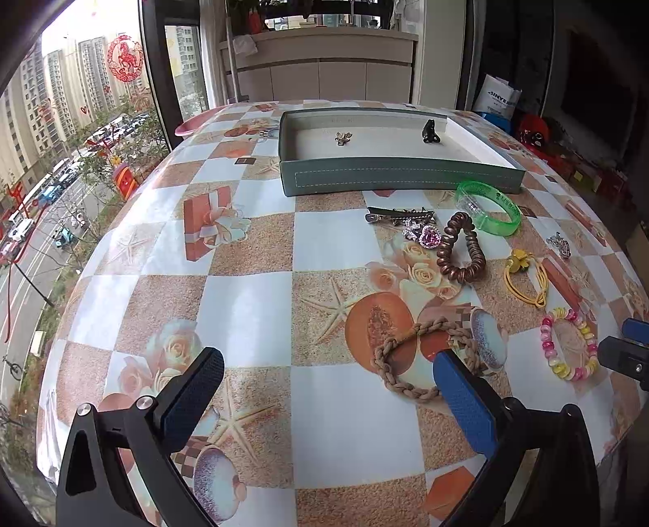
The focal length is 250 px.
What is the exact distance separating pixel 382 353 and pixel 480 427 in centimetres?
7.0

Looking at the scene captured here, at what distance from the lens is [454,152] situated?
30.8 centimetres

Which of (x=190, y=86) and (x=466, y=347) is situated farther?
(x=190, y=86)

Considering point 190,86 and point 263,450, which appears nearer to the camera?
point 263,450

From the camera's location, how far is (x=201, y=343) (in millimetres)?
132

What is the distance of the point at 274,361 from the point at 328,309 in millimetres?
45

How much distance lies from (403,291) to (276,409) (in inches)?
4.10

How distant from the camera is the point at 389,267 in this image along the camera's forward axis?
0.169 meters

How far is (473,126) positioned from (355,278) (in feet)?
1.743

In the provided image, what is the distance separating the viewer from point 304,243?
0.186 m

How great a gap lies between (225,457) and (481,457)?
0.132 m

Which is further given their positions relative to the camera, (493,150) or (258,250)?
(493,150)

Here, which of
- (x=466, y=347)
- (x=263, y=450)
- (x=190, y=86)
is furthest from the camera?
(x=190, y=86)

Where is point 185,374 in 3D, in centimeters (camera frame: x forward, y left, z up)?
(7.7, 5.3, -4.1)

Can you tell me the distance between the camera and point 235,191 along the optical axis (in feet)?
0.780

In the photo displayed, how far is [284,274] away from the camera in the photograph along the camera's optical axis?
16.6cm

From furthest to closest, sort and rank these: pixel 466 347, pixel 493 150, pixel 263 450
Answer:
pixel 493 150, pixel 466 347, pixel 263 450

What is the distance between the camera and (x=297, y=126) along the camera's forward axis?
357 millimetres

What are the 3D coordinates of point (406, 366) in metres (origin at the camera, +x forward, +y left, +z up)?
(0.122, -0.044, -0.055)

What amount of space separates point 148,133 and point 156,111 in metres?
0.146

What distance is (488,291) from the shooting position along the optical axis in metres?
0.153

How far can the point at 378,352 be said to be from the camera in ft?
0.404

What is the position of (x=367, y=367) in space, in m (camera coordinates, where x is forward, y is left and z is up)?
(0.124, -0.023, -0.055)
